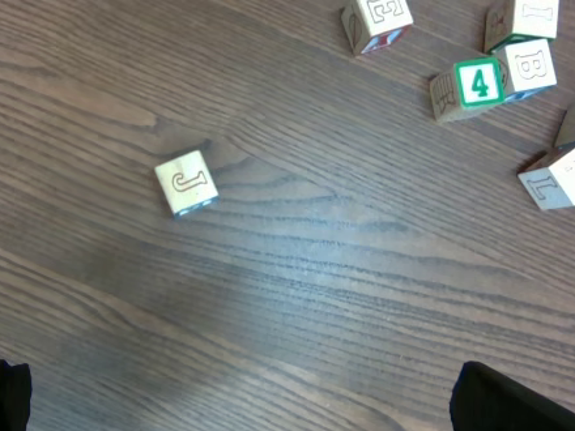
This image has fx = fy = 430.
(1) Pulling a blind down over this picture from the top, which disappears first: the whitish cube seen at (520, 20) or the pale wooden cube seen at (184, 175)?
Solution: the whitish cube
(2) Is a rightward sweep from the image centre the one that risks meeting the pale wooden cube seen at (184, 175)?
Solution: no
(3) If the aim is to nudge the pale wooden cube seen at (184, 175) so it ends up nearer the whitish cube seen at (520, 20), should the gripper contact the pale wooden cube seen at (184, 175) on its right or left side from the camera's perspective?
Solution: left
